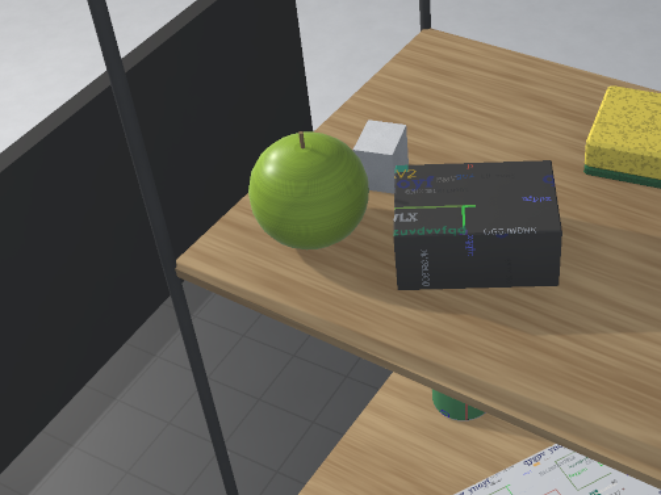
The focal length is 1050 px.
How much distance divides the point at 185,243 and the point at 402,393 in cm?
38.0

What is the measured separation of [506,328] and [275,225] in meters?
0.138

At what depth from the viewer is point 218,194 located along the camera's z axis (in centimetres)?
122.8

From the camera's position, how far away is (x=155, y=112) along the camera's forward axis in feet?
3.548

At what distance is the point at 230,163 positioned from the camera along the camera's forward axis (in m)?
1.229

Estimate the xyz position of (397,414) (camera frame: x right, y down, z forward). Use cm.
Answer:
(5.8, 14.3, 90.8)

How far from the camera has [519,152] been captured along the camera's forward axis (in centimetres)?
65.7

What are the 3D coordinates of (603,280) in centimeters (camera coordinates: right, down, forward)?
(15.0, 1.8, 57.0)

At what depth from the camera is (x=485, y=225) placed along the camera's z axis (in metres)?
0.550

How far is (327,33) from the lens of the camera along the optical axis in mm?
2576

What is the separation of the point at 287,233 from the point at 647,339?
0.656ft

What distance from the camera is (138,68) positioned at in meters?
1.038

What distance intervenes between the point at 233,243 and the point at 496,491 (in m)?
0.317

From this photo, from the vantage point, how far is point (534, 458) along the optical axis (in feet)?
2.680
